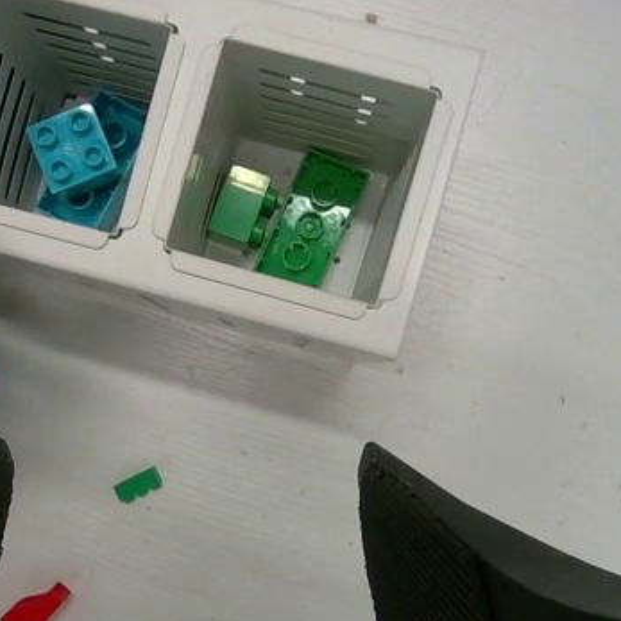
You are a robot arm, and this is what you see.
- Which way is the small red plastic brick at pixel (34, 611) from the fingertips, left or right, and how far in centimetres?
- 8.8cm left or so.
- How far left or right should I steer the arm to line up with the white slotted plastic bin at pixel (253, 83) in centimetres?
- Probably 2.1cm right.
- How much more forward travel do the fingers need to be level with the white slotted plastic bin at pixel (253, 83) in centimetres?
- 17.6cm forward.
